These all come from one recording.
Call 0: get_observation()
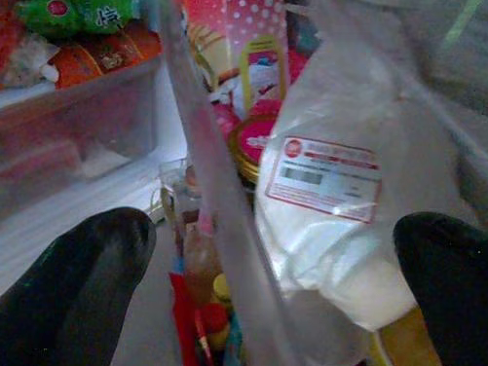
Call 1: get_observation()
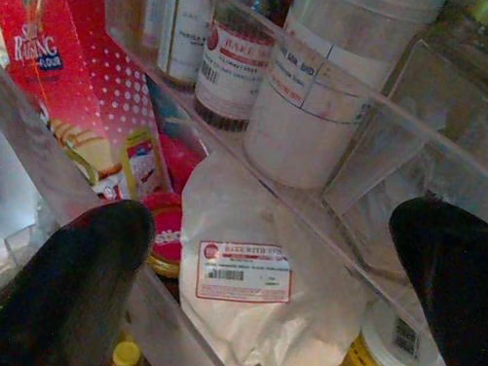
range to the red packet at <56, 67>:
32.0 cm
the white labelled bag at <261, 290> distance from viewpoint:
23.0 cm
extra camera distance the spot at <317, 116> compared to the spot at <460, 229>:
7.8 cm
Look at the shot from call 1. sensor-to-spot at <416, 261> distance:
8.8 cm
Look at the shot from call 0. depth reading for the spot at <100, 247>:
7.7 cm
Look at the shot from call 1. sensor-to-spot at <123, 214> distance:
8.5 cm
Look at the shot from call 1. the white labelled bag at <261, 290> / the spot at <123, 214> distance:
16.0 cm
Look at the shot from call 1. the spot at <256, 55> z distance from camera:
17.2 cm
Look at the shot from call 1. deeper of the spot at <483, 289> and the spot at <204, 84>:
The spot at <204, 84>
